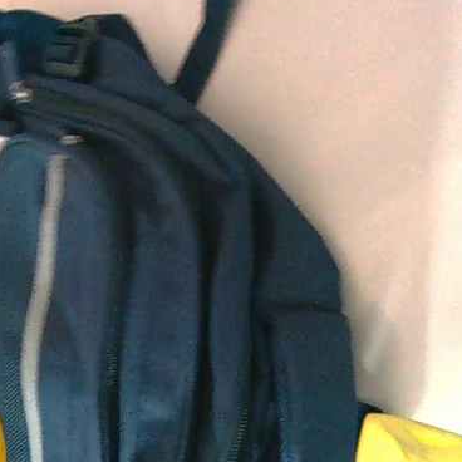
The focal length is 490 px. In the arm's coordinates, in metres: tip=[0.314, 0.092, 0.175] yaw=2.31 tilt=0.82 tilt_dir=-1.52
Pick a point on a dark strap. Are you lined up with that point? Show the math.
Dark strap: pixel (197, 59)
Spot straight below the gripper: (411, 344)
Error right in the image ≈ -0.118 m
Error up in the image ≈ 0.157 m
Image right, in the arm's axes = (cos(yaw), sin(yaw)) = (cos(2.31), sin(2.31)) = (-0.674, 0.739)
Image up, in the arm's axes = (-sin(yaw), cos(yaw)) = (-0.739, -0.674)
Move = error right · image right + error up · image up = -0.118 · (-0.674, 0.739) + 0.157 · (-0.739, -0.674) = (-0.036, -0.193) m
New position = tip + move = (0.314, 0.092) + (-0.036, -0.193) = (0.278, -0.101) m
Length of the move = √((-0.036)² + (-0.193)²) = 0.196 m
Lined up (within 0.02 m)? 0.196 ≥ 0.02, so no
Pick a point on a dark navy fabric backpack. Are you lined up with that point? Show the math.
Dark navy fabric backpack: pixel (74, 261)
Spot straight below the gripper: (411, 344)
Error right in the image ≈ -0.147 m
Error up in the image ≈ 0.035 m
Image right, in the arm's axes = (cos(yaw), sin(yaw)) = (cos(2.31), sin(2.31)) = (-0.674, 0.739)
Image up, in the arm's axes = (-sin(yaw), cos(yaw)) = (-0.739, -0.674)
Move = error right · image right + error up · image up = -0.147 · (-0.674, 0.739) + 0.035 · (-0.739, -0.674) = (0.073, -0.132) m
New position = tip + move = (0.314, 0.092) + (0.073, -0.132) = (0.387, -0.040) m
Length of the move = √(0.073² + (-0.132)²) = 0.151 m
Lined up (within 0.02 m)? 0.151 ≥ 0.02, so no
